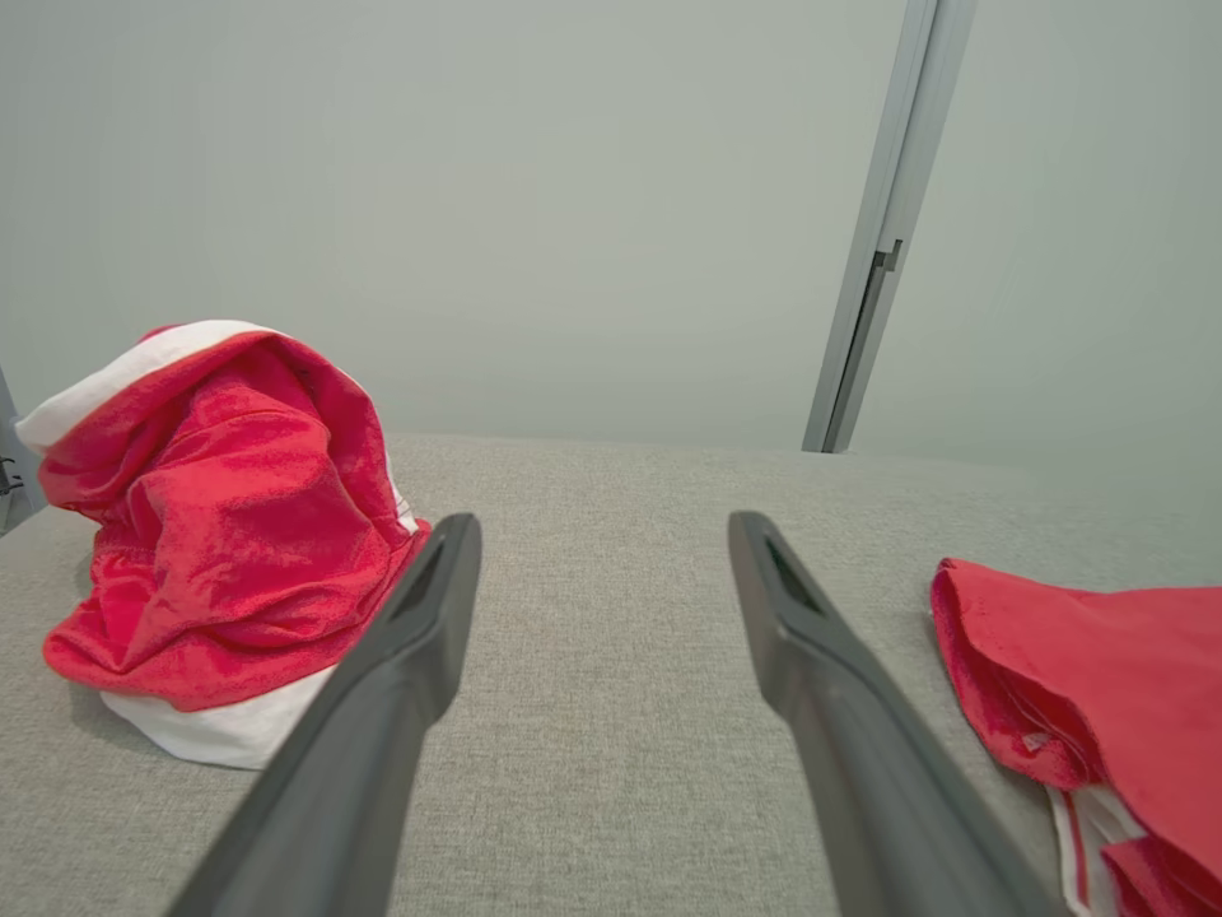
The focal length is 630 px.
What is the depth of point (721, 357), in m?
0.740
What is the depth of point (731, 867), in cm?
19.6
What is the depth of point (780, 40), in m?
0.589
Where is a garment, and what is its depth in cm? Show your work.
Location: (208, 443)
Edges: (81, 682), (315, 352)
Size in the image = sqrt((315 - 81)^2 + (682 - 352)^2) = 405 px
Physical size: about 14.3 cm
Depth = focal length * physical size / size in the image = 630 * 14.3 / 405 = 22.2 cm
